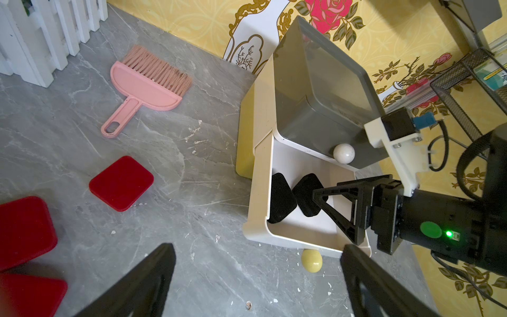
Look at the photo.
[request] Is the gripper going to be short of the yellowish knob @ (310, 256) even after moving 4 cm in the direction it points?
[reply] yes
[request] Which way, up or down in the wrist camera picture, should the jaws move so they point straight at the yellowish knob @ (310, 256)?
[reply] down
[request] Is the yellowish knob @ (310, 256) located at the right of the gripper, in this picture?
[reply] yes
